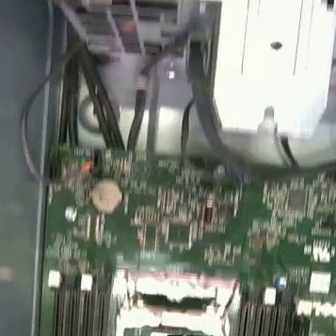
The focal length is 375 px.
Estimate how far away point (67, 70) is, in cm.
25.4
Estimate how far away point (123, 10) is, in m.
0.181
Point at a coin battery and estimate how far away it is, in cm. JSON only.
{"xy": [107, 196], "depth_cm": 24.2}
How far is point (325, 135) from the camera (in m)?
0.253
